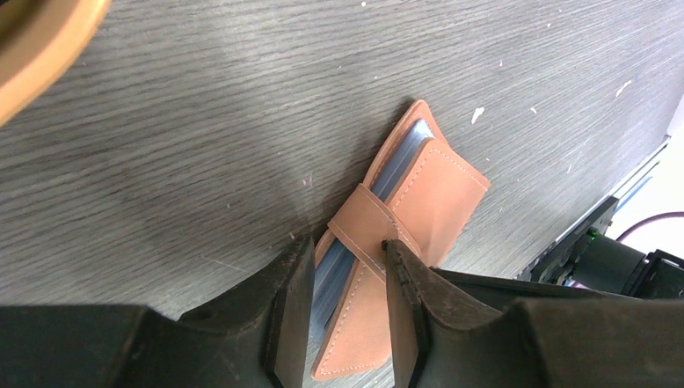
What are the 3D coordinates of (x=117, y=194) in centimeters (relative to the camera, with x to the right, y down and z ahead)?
(-5.9, 0.0, 10.1)

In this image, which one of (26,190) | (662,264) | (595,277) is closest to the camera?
(26,190)

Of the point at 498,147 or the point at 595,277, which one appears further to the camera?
the point at 595,277

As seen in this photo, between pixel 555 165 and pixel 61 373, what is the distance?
1.103 feet

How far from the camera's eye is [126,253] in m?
0.11

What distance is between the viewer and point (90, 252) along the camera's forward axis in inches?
4.04

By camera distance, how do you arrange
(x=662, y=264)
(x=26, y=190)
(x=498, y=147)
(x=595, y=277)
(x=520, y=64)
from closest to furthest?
(x=26, y=190) → (x=520, y=64) → (x=498, y=147) → (x=662, y=264) → (x=595, y=277)

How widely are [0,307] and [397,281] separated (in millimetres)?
78

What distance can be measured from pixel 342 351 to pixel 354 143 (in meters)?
0.08

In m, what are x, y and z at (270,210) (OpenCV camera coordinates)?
(-0.025, 0.006, 0.135)

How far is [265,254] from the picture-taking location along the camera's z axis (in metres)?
0.14

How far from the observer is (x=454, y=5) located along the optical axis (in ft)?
0.50

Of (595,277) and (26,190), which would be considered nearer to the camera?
(26,190)

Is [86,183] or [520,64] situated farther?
[520,64]

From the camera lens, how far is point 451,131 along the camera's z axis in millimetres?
187

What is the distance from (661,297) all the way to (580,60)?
261 millimetres

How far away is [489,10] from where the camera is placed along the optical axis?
0.548 feet

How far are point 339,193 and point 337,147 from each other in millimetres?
20

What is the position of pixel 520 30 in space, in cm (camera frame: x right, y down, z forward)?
(9.1, -8.3, 18.9)

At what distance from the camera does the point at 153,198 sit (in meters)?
0.11

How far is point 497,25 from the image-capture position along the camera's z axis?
175 mm

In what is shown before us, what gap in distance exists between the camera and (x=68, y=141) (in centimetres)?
8.9

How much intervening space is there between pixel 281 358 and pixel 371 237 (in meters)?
0.07
